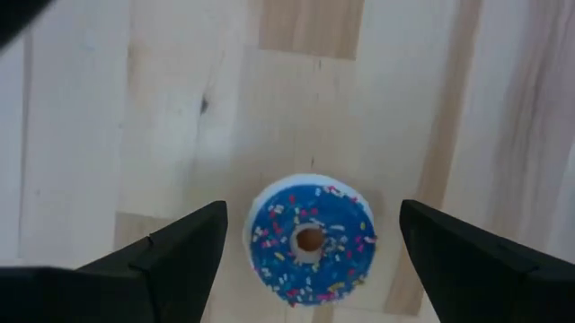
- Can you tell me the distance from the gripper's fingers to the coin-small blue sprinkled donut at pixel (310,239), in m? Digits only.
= 0.010
